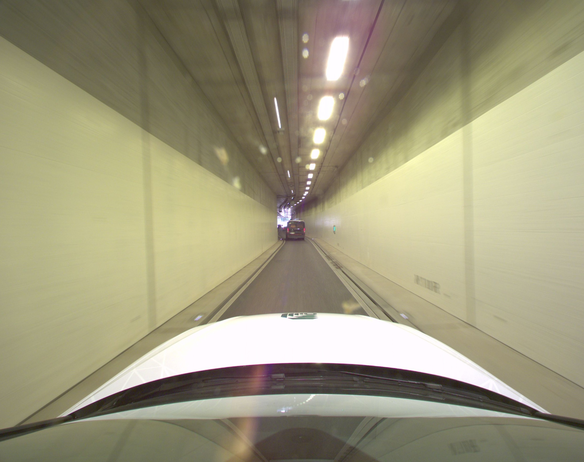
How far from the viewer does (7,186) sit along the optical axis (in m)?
1.72

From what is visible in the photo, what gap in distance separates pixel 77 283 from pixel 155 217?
4.76 feet

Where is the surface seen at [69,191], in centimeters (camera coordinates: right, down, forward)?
(-227, -38, 220)

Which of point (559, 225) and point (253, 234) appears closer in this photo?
point (559, 225)

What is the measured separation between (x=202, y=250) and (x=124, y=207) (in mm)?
2417

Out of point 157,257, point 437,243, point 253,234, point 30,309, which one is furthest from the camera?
point 253,234

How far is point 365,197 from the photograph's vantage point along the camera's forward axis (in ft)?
27.2

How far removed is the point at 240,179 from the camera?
889 centimetres

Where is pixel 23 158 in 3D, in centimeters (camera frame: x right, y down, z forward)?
(-229, -59, 184)

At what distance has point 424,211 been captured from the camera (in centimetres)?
446

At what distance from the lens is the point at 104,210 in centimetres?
259

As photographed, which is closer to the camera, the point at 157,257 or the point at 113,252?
the point at 113,252

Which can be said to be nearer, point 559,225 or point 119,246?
point 559,225

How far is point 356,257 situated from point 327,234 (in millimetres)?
9896

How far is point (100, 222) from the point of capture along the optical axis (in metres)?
2.53

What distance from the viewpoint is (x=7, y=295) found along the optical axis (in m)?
1.71

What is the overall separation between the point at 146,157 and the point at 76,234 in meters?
1.58

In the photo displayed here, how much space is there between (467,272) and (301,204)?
116ft

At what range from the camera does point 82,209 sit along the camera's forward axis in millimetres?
2319

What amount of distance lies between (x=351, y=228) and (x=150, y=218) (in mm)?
8767

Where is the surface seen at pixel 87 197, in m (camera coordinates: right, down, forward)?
(-2.27, -0.34, 2.37)

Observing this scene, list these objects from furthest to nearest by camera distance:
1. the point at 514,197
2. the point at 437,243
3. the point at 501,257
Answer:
the point at 437,243
the point at 501,257
the point at 514,197

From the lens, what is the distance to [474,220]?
10.4 feet
